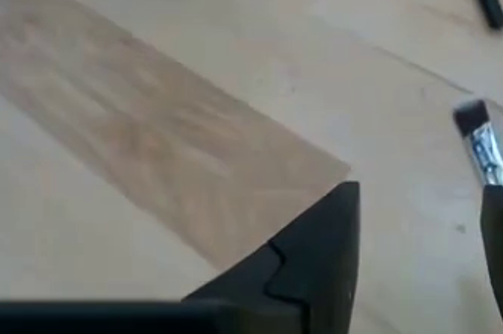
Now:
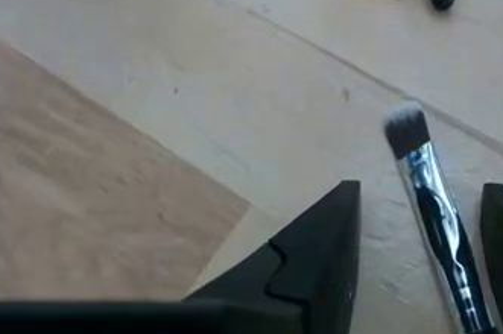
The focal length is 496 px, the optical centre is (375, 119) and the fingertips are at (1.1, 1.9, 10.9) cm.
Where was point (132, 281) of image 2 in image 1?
[268, 222]
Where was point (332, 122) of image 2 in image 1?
[411, 111]
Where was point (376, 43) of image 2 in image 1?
[446, 55]
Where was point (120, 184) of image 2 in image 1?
[256, 156]
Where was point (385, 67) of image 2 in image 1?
[453, 72]
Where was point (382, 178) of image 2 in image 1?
[449, 150]
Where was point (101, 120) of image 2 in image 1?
[240, 112]
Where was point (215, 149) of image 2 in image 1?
[323, 131]
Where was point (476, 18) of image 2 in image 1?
out of view
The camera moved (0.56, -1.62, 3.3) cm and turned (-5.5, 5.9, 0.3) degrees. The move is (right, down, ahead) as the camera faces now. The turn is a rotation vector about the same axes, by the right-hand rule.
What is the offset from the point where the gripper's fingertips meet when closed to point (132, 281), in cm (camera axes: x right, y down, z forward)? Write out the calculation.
Same point in image 1: (268, 222)
Lens distortion: small
Without the rotation = (268, 222) rotated by (5.5, -5.9, -0.3) degrees = (216, 176)
Disparity in y = 176 - 281 = -105 px
Pixels from centre = 176 - 119 = 57 px
Depth = (focal length × move down - pixels from centre × move ahead) / disparity = (496 × (-1.62) - 57 × 3.3) / (-105) = (-803.52 - 188.1) / (-105) = -991.62 / (-105) = 9.4 cm
Right of the camera = (x - centre x) × depth / focal length = (132 - 375) × 9.4 / 496 = -4.6 cm
Down from the camera = (y - centre y) × depth / focal length = (281 - 119) × 9.4 / 496 = 3.1 cm
From the fingertips = (right, down, depth) - fingertips = (-4.6, 3.1, 9.4) - (1.1, 1.9, 10.9) = (-5.7, 1.2, -1.5) cm
Between the fingers? no
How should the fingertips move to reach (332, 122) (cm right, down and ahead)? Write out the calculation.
Same point in image 1: (411, 111)
Lens distortion: small
Without the rotation = (411, 111) rotated by (5.5, -5.9, -0.3) degrees = (360, 63)
Disparity in y = 63 - 122 = -59 px
Pixels from centre = 63 - 119 = -56 px
Depth = (focal length × move down - pixels from centre × move ahead) / disparity = (496 × (-1.62) - (-56) × 3.3) / (-59) = (-803.52 - (-184.8)) / (-59) = -618.72 / (-59) = 10.5 cm
Right of the camera = (x - centre x) × depth / focal length = (332 - 375) × 10.5 / 496 = -0.9 cm
Down from the camera = (y - centre y) × depth / focal length = (122 - 119) × 10.5 / 496 = 0.1 cm
From the fingertips = (right, down, depth) - fingertips = (-0.9, 0.1, 10.5) - (1.1, 1.9, 10.9) = (-2.0, -1.8, -0.4) cm
Between the fingers? no
